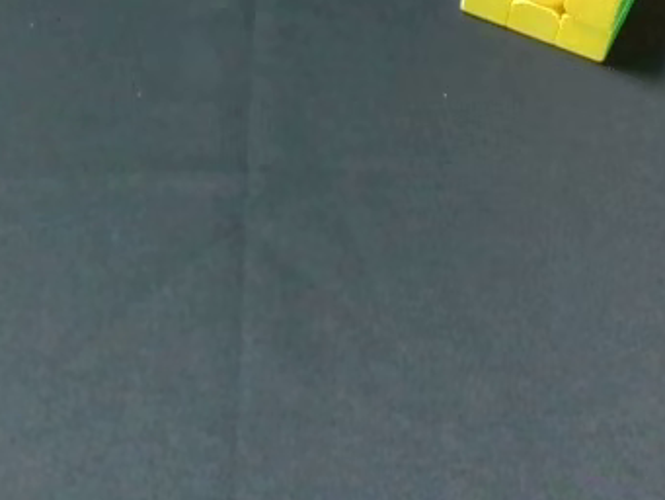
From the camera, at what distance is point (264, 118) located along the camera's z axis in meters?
0.42

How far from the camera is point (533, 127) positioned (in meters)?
0.42

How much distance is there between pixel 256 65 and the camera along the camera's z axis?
436mm

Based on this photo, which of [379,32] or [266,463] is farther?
[379,32]

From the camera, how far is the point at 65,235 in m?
0.40

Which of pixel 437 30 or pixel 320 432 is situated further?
pixel 437 30

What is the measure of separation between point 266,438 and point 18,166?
133mm

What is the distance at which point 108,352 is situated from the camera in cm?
38.2

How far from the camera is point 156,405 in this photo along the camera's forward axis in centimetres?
37.4

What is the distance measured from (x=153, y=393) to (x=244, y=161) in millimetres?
90

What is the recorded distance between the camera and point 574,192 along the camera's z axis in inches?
16.27

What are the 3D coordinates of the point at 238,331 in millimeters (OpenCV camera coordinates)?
(-30, 26, 386)

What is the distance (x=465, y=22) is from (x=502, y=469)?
6.73 inches

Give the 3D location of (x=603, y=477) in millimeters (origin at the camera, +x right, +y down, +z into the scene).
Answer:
(81, 68, 367)

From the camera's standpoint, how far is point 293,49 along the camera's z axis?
0.44 metres

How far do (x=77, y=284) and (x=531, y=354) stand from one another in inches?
5.91

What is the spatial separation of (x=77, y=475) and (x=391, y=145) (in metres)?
0.16

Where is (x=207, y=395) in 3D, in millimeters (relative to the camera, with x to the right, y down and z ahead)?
(-39, 46, 376)

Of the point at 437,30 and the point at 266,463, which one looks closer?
the point at 266,463

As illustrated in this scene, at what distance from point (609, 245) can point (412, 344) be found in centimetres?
7.6

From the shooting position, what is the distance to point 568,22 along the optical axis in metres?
0.42
